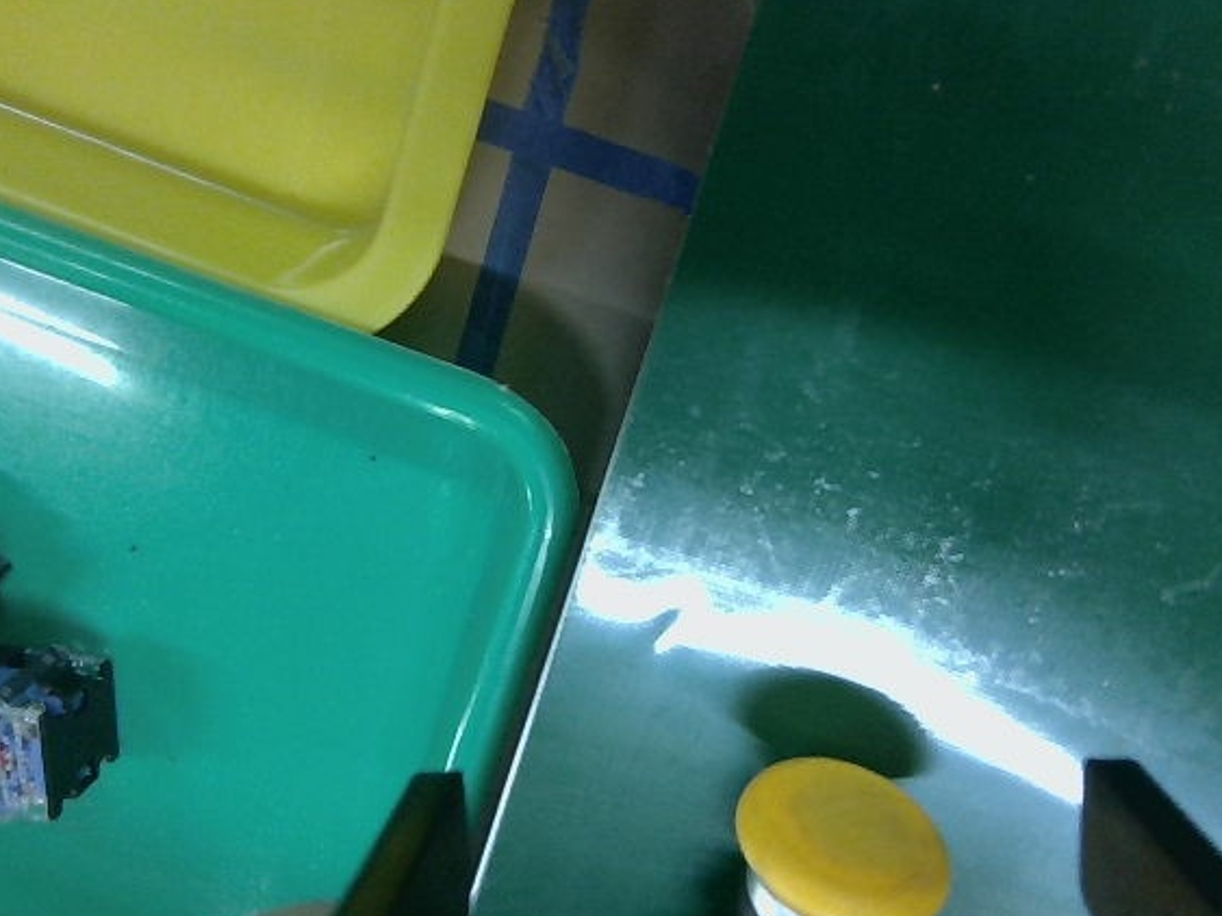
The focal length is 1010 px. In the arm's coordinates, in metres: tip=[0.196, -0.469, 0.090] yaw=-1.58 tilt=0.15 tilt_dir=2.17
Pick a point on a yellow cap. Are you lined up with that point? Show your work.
Yellow cap: pixel (845, 843)
Spot straight below the gripper: (775, 699)
Error right in the picture ≈ 0.012 m
Error up in the picture ≈ -0.018 m
Picture right, in the arm's axes = (cos(yaw), sin(yaw)) = (cos(-1.58), sin(-1.58)) = (-0.009, -1.000)
Picture up, in the arm's axes = (-sin(yaw), cos(yaw)) = (1.000, -0.009)
Move = error right * picture right + error up * picture up = 0.012 * (-0.009, -1.000) + (-0.018) * (1.000, -0.009) = (-0.018, -0.012) m
New position = tip + move = (0.196, -0.469) + (-0.018, -0.012) = (0.178, -0.481) m
Length of the move = sqrt((-0.018)^2 + (-0.012)^2) = 0.022 m
Lined up (within 0.02 m)? 0.022 >= 0.02, so no
